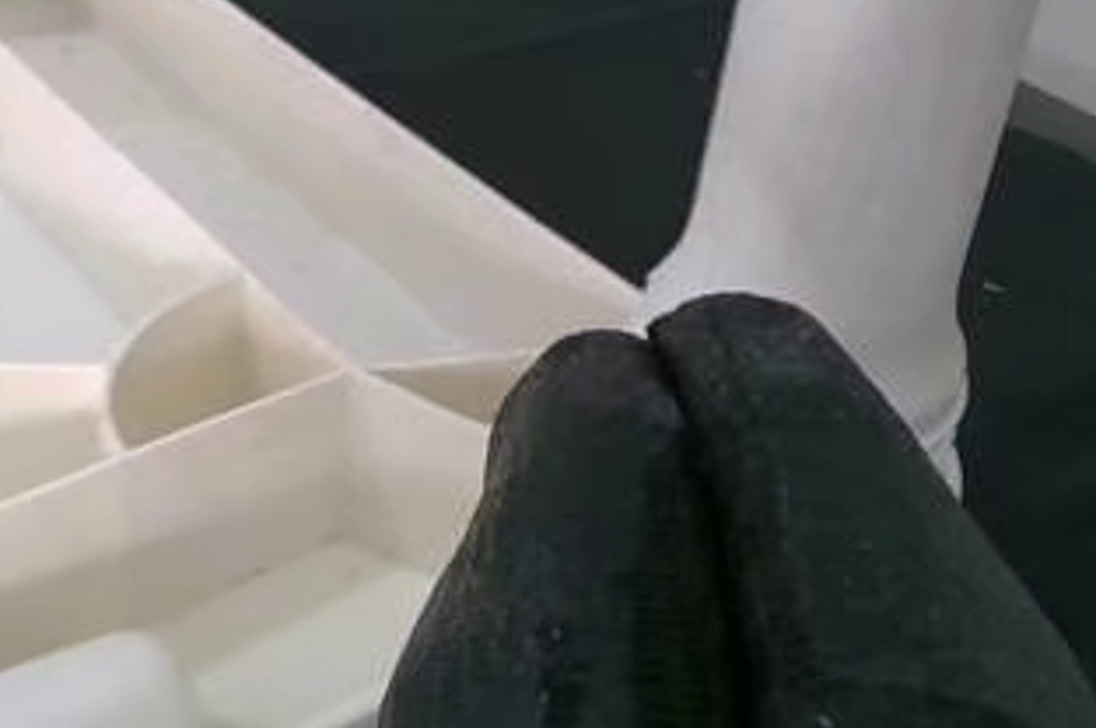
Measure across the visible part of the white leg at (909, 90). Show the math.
True span ≈ 4.0 cm
Edge pixels: (730, 54), (1008, 111)
Span in the image = √((1008 − 730)² + (111 − 54)²) = 284 px
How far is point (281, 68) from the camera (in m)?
0.324
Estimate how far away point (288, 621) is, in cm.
20.6
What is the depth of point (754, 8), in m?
0.203
